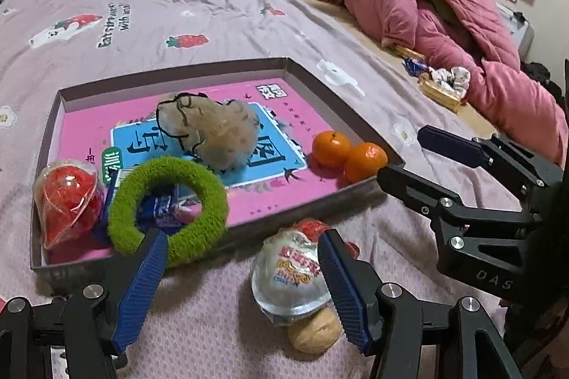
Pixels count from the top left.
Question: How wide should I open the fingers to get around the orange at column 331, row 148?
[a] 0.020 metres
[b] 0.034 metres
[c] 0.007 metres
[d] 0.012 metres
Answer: [b]

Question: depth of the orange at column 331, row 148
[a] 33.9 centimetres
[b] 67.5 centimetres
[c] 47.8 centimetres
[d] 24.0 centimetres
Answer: [d]

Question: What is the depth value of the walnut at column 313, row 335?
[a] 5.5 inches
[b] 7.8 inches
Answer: [a]

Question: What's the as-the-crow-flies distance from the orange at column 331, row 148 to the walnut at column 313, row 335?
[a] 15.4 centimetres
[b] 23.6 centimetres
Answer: [a]

